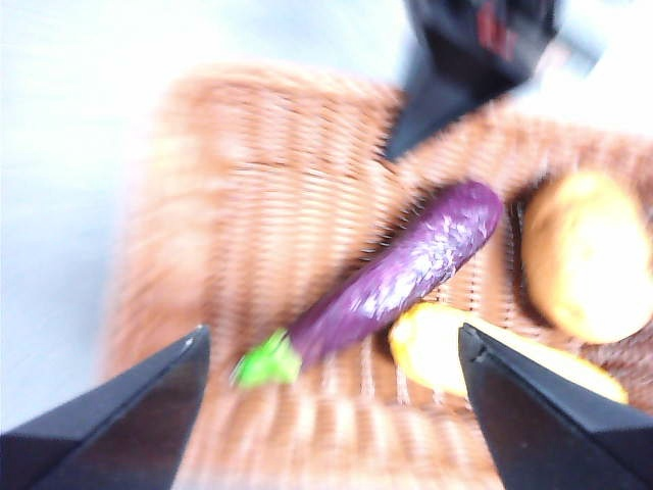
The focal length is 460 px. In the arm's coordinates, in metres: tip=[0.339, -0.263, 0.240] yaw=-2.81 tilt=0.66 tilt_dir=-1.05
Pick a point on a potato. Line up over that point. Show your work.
Potato: at (587, 256)
Going straight down, the gripper lands at: (367, 360)
Gap right in the picture: about 0.112 m
Gap up in the picture: about 0.049 m
Picture right, in the arm's axes = (cos(yaw), sin(yaw)) = (cos(-2.81), sin(-2.81)) = (-0.946, -0.326)
Picture up, in the arm's axes = (-sin(yaw), cos(yaw)) = (0.326, -0.946)
Move = gap right * picture right + gap up * picture up = 0.112 * (-0.946, -0.326) + 0.049 * (0.326, -0.946) = (-0.090, -0.083) m
New position = tip + move = (0.339, -0.263) + (-0.090, -0.083) = (0.249, -0.346) m
Length of the move = sqrt((-0.090)^2 + (-0.083)^2) = 0.122 m
Lined up before the move (within 0.02 m)? 0.122 >= 0.02, so no
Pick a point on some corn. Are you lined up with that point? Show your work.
Corn: at (436, 347)
Going straight down, the gripper lands at: (367, 360)
Gap right in the picture: about 0.035 m
Gap up in the picture: about 0.005 m
Picture right, in the arm's axes = (cos(yaw), sin(yaw)) = (cos(-2.81), sin(-2.81)) = (-0.946, -0.326)
Picture up, in the arm's axes = (-sin(yaw), cos(yaw)) = (0.326, -0.946)
Move = gap right * picture right + gap up * picture up = 0.035 * (-0.946, -0.326) + 0.005 * (0.326, -0.946) = (-0.031, -0.016) m
New position = tip + move = (0.339, -0.263) + (-0.031, -0.016) = (0.308, -0.279) m
Length of the move = sqrt((-0.031)^2 + (-0.016)^2) = 0.035 m
Lined up (within 0.02 m)? 0.035 >= 0.02, so no
